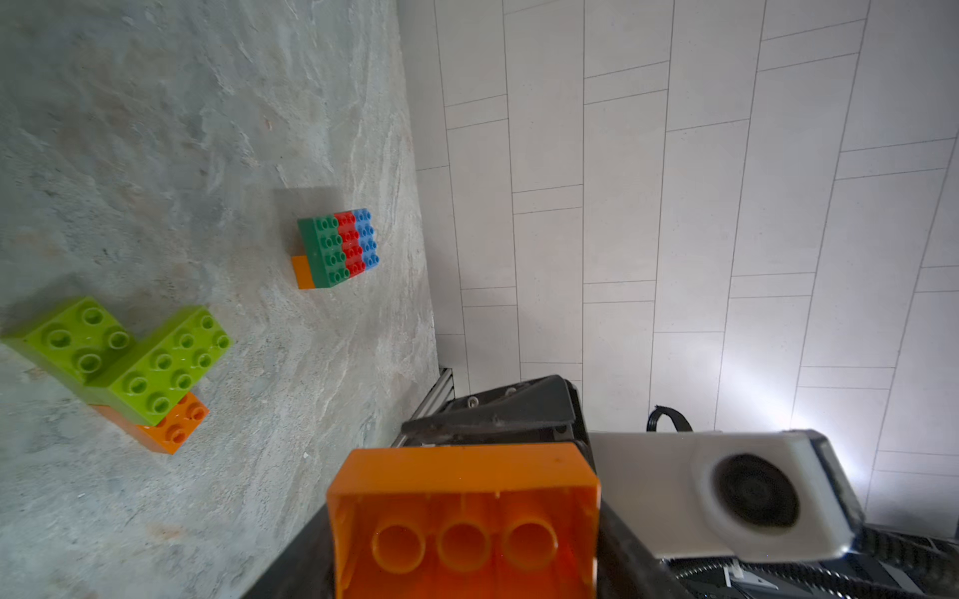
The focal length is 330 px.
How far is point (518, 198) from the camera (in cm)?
61.2
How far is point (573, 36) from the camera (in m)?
0.52
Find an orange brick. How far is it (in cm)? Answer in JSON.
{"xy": [463, 518], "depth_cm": 7.2}
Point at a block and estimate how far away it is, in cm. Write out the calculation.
Position in the image: (334, 251)
Endpoints: (306, 255), (341, 246)
Span in the image = √((341 - 306)² + (255 - 246)²) = 36 px
True span ≈ 3.3 cm
Distance from the camera = focal length × true span / span in the image = 330 × 3.3 / 36 = 30.2 cm
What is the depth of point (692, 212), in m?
0.54
